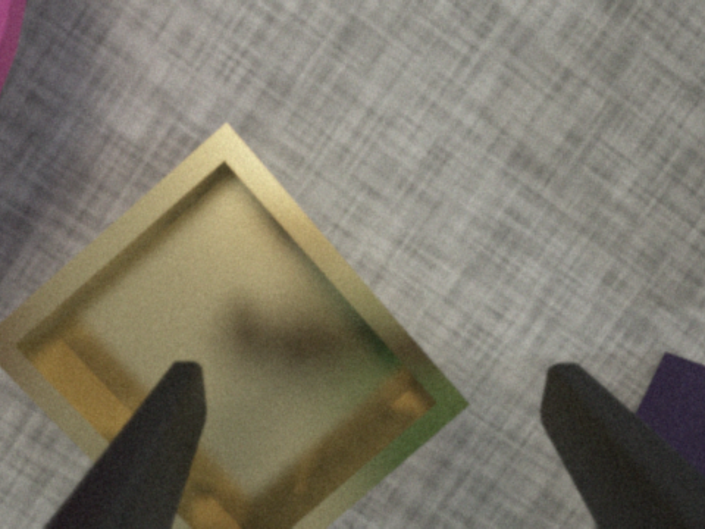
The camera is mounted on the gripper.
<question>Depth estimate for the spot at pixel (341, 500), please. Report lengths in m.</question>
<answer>0.145 metres.</answer>
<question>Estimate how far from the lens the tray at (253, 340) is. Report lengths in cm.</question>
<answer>Roughly 16.0 centimetres from the viewpoint.</answer>
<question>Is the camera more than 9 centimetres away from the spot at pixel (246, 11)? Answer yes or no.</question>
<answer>Yes</answer>
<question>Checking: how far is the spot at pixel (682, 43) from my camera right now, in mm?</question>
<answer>169 millimetres from the camera.</answer>
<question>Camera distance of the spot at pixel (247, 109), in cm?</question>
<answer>15.7 centimetres.</answer>
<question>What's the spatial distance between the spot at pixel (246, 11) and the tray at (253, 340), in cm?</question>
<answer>About 10.2 centimetres.</answer>
